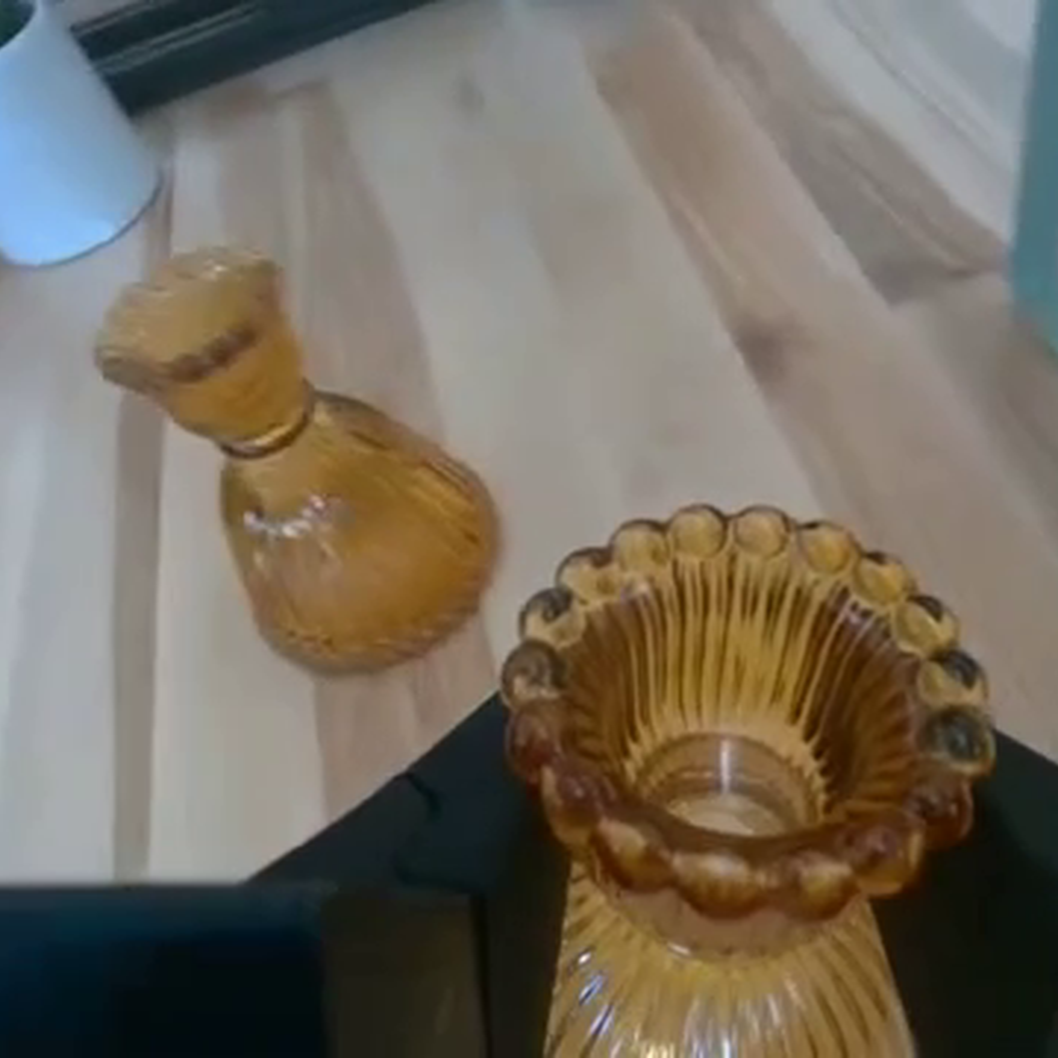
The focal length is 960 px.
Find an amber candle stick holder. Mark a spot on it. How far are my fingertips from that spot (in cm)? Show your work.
Where the fingertips would meet: at (714, 700), depth ≈ 10.9 cm
Amber candle stick holder: at (747, 686), depth ≈ 9.6 cm
Forward = object depth − fingertip depth = 9.6 − 10.9 = -1.3 cm
Right of the fingertips ≈ 0.2 cm
Down from the fingertips ≈ -0.3 cm
Straight-line distance = √(forward² + right² + down²) = √((-1.3)² + 0.2² + (-0.3)²) = 1.3 cm
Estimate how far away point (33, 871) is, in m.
0.23
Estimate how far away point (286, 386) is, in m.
0.20
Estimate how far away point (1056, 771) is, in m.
0.08
